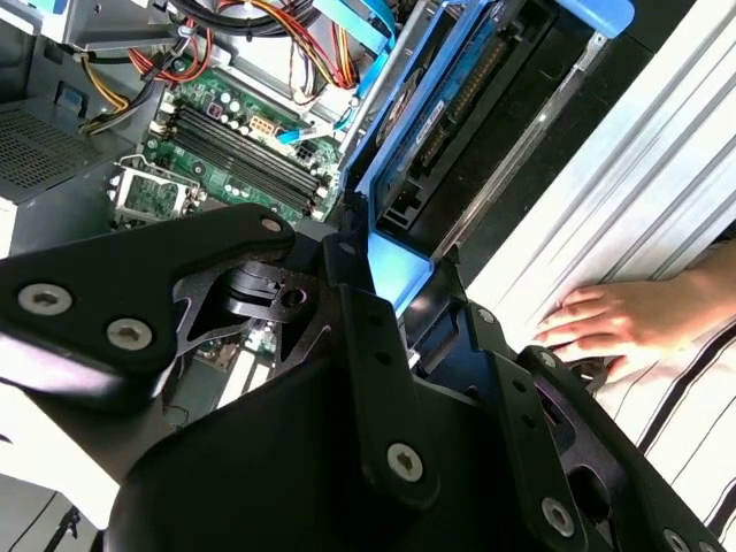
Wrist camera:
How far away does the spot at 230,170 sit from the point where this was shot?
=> Approx. 0.395 meters.
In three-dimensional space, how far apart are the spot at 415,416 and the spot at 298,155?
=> Approx. 0.342 meters.
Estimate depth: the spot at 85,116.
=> Approx. 0.391 meters.
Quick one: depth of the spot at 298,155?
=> Approx. 0.385 meters.
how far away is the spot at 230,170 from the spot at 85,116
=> Approx. 0.134 meters.
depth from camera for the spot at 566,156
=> Approx. 0.228 meters.
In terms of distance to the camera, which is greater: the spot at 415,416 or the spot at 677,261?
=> The spot at 677,261.
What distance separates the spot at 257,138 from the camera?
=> Approx. 0.380 meters.
